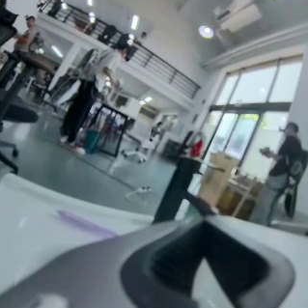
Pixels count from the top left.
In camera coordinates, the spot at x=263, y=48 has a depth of 3.0 metres.
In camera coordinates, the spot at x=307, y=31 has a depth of 1.5 metres.
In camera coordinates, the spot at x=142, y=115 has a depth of 8.1 metres.
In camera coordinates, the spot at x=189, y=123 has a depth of 5.5 metres.
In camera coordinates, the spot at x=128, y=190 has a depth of 1.6 metres.
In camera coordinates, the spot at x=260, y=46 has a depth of 3.0 metres.
